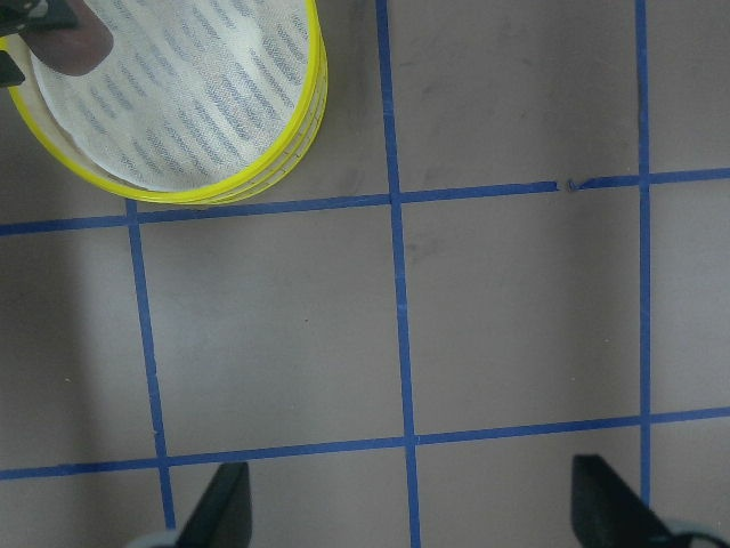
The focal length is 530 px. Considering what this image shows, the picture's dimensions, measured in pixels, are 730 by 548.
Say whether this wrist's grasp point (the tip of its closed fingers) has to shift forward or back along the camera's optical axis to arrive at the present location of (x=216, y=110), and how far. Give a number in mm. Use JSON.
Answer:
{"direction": "forward", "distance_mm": 236}

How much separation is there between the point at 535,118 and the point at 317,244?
23.5 centimetres

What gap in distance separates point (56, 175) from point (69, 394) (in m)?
0.209

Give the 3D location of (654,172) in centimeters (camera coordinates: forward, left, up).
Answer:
(50.0, -26.8, 9.3)

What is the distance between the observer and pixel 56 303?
0.496m

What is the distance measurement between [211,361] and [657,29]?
52.1cm

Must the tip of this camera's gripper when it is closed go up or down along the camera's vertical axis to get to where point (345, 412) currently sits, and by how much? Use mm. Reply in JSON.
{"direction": "down", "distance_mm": 80}

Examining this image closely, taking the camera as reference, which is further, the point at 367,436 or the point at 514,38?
the point at 367,436

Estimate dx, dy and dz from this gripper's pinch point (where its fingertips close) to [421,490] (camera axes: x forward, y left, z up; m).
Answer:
(0.374, -0.039, -0.162)

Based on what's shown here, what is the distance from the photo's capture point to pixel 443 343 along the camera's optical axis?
1.688 feet

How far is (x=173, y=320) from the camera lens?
50.2 centimetres

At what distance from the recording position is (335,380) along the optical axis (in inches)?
20.30

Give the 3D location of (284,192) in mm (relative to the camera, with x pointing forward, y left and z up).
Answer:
(490, 81, 73)

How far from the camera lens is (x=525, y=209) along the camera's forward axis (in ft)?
1.642

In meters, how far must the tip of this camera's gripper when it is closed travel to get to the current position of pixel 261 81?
0.322

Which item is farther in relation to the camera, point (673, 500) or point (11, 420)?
point (673, 500)

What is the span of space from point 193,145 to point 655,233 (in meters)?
0.427

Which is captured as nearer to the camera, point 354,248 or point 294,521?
point 354,248

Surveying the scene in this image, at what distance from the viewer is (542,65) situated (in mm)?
483

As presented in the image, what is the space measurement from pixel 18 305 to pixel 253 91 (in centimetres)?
31.3

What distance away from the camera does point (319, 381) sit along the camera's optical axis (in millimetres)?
515

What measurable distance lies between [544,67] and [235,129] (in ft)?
0.941

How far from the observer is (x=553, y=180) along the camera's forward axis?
0.498m

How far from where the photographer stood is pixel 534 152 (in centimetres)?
49.4

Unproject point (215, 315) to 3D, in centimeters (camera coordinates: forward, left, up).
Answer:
(50.3, 15.0, -4.3)
